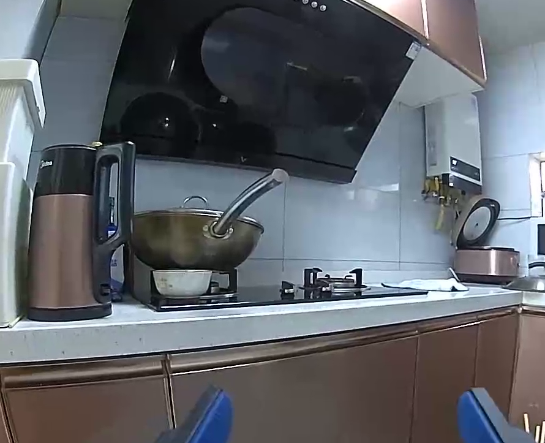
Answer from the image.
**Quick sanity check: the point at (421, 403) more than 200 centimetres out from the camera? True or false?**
false

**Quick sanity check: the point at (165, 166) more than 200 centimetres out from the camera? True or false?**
false

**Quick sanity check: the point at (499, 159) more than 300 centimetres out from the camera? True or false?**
false

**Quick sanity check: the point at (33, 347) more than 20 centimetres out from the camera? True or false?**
true

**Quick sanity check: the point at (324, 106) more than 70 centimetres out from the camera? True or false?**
true

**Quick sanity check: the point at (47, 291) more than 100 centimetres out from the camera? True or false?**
false

